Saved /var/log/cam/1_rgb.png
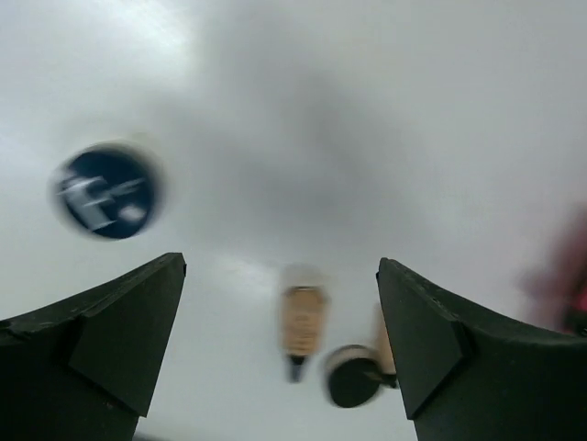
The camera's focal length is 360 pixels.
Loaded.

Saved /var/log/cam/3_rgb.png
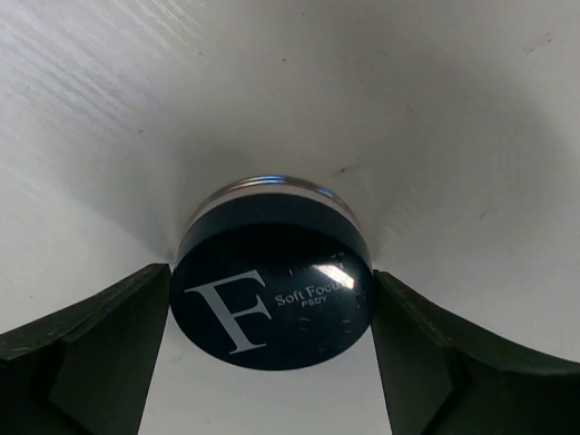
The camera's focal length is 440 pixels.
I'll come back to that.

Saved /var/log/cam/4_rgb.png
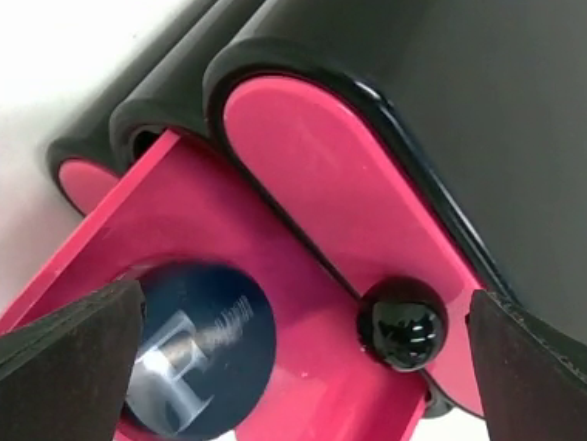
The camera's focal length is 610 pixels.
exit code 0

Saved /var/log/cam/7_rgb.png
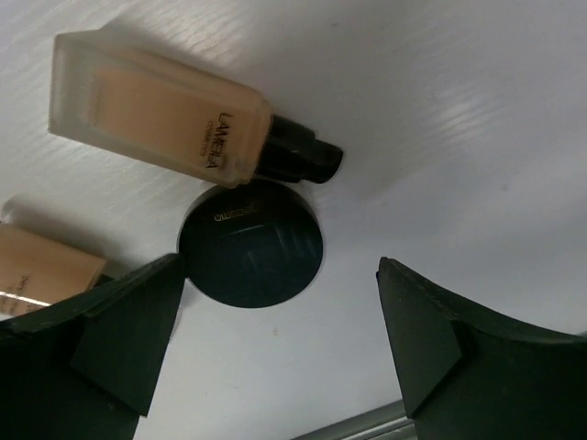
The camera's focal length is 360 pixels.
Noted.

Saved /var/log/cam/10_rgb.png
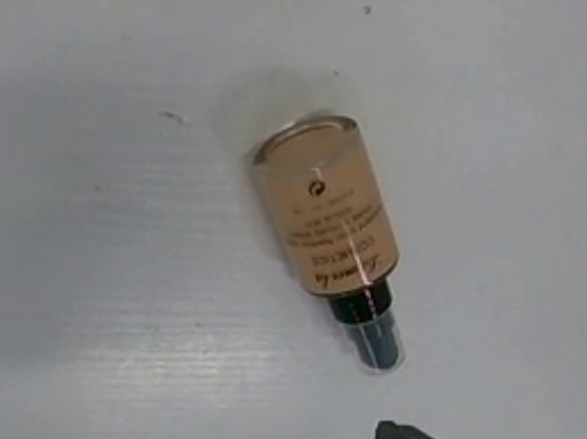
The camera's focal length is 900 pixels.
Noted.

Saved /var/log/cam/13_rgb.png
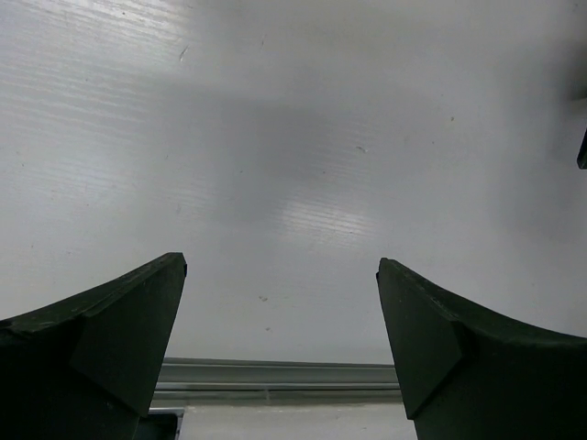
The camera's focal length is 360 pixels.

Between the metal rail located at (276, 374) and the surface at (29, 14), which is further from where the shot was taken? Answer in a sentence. It's the metal rail located at (276, 374).
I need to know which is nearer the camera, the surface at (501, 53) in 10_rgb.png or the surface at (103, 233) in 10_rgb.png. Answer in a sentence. The surface at (103, 233) in 10_rgb.png is in front.
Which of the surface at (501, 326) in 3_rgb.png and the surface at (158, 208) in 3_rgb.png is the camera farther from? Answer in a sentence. It would be the surface at (501, 326) in 3_rgb.png.
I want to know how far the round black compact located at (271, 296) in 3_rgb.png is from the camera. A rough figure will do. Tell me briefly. Roughly 13 cm from the viewpoint.
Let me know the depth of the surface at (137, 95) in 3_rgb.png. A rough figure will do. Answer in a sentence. The camera is 12 cm from the surface at (137, 95) in 3_rgb.png.
